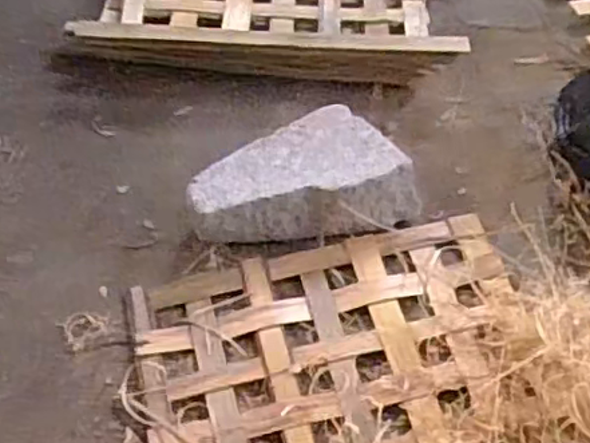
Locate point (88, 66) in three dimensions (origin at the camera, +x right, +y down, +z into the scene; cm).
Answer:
(-21.9, -16.5, 85.1)

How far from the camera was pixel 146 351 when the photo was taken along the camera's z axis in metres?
0.681

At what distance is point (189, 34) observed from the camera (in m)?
0.863

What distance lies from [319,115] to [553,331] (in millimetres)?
324

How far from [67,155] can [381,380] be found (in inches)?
15.74

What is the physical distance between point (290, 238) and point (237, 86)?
210mm

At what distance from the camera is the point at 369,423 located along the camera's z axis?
63.3cm

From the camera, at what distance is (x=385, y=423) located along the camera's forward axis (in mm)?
640

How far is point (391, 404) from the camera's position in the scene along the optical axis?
64.1 cm

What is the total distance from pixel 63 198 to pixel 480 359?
43.5 cm

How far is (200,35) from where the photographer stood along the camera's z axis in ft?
2.838

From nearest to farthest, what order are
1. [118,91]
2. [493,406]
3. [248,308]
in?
[493,406] → [248,308] → [118,91]

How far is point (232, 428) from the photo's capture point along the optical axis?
0.638m

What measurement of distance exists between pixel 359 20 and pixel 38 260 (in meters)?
0.434

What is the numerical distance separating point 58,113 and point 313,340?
0.370 metres

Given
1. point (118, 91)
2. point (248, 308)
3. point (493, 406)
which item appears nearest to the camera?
point (493, 406)

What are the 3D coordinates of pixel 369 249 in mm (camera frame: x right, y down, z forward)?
(73, 27, 745)

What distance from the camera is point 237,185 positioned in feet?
2.353

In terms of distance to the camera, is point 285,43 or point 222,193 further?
point 285,43

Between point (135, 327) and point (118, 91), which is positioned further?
point (118, 91)

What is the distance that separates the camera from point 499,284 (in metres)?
0.716

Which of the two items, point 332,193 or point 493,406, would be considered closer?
point 493,406

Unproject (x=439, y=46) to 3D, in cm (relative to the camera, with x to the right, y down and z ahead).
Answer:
(16.3, -19.7, 86.7)
